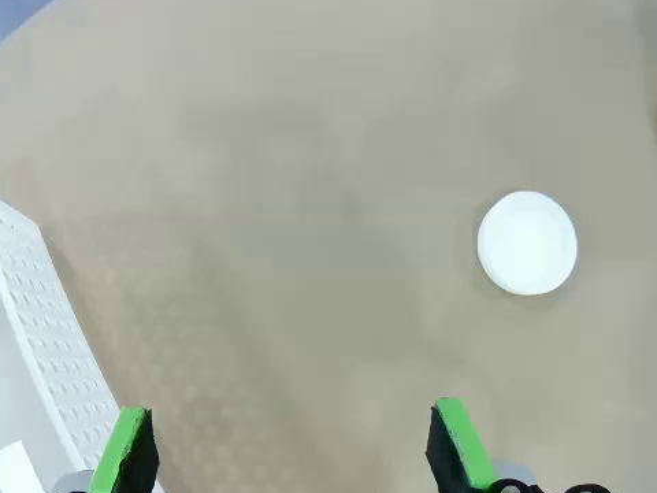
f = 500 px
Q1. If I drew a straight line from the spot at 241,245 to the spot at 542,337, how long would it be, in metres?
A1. Around 0.168 m

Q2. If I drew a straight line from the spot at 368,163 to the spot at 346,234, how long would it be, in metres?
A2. Around 0.041 m

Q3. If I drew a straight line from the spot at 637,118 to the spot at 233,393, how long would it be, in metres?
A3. Around 0.294 m

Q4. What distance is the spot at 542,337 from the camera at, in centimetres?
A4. Around 24.4 cm

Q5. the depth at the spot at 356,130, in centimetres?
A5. Around 26.8 cm

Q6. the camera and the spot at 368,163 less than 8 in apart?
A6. No

